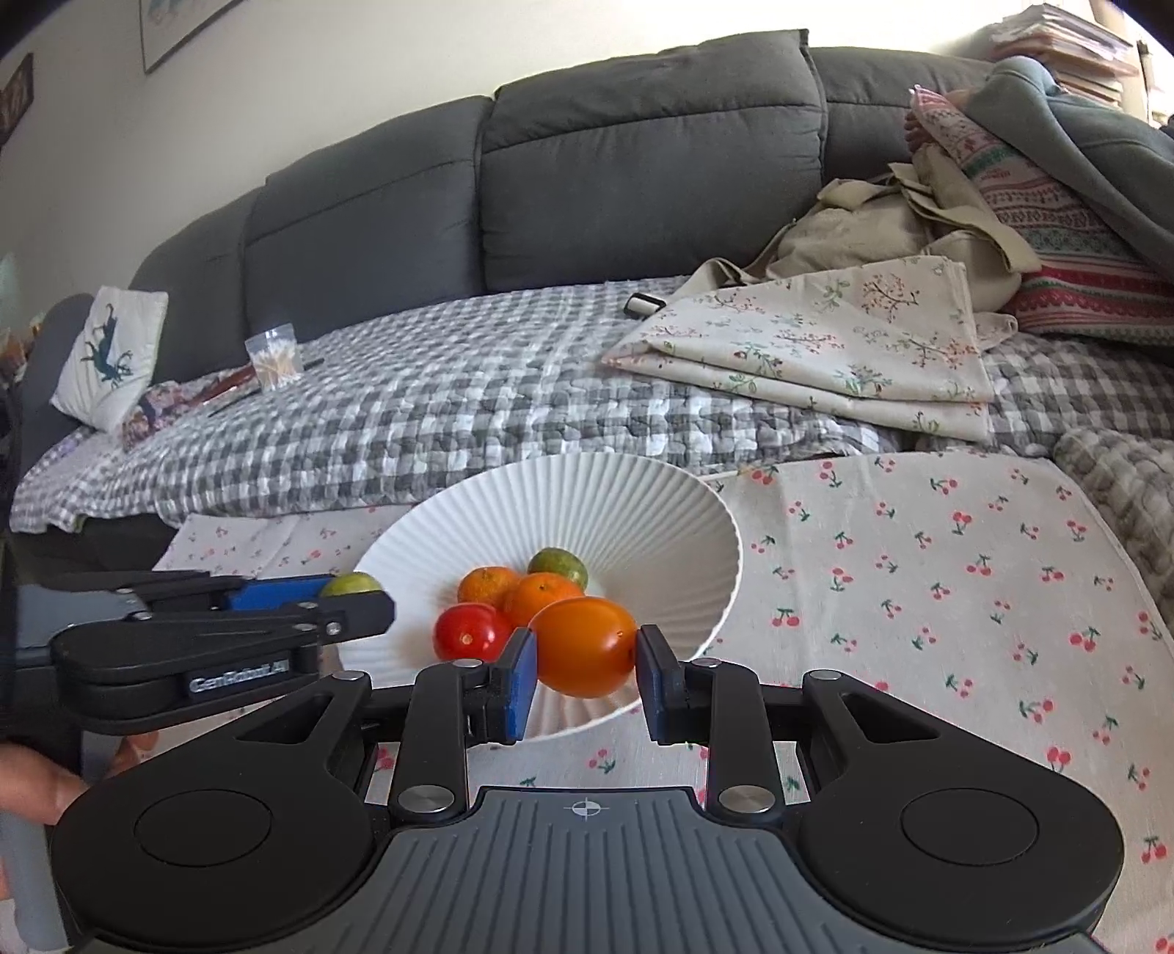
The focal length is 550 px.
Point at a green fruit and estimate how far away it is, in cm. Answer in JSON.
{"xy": [548, 561], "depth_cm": 29.1}
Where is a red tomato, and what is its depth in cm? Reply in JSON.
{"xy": [470, 630], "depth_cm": 23.7}
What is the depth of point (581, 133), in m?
0.739
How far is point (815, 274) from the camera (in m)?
0.474
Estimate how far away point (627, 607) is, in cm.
28.1
